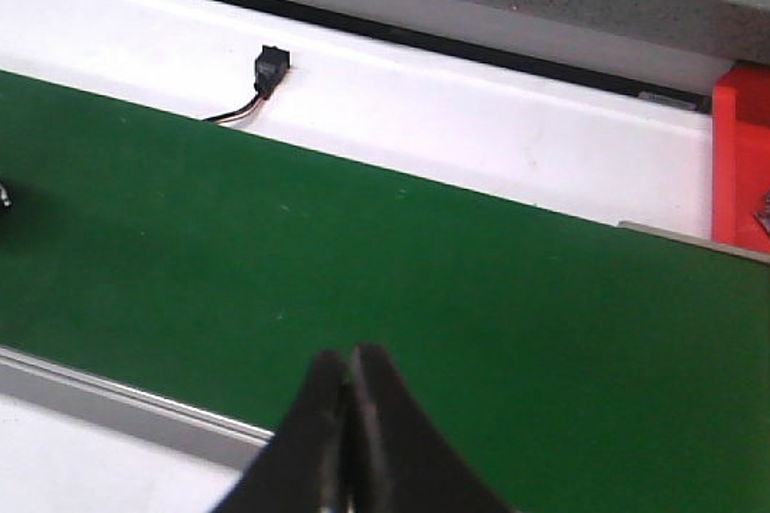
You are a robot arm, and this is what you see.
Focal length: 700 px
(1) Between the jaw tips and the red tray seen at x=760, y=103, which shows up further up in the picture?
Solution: In the picture, the red tray seen at x=760, y=103 appears further up.
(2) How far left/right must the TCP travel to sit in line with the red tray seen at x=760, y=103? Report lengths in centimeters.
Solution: It comes to 26.9 centimetres to the right.
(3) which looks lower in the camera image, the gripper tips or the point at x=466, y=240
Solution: In the camera image, the gripper tips appear lower than the point at x=466, y=240.
